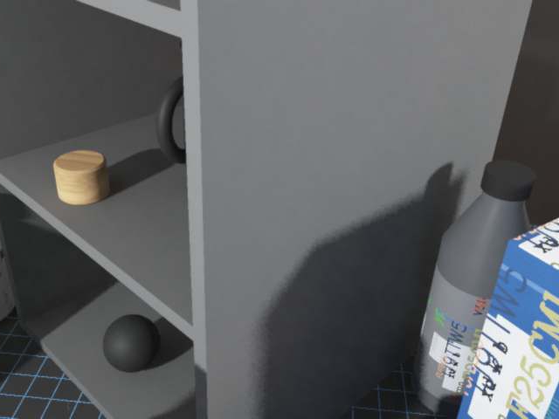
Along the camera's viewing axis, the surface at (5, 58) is 401 mm out.
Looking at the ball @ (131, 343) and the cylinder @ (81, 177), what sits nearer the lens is the cylinder.
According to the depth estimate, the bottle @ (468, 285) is 387 mm from the camera.
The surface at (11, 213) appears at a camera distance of 449 mm.
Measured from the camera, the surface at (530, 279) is 268 mm away.
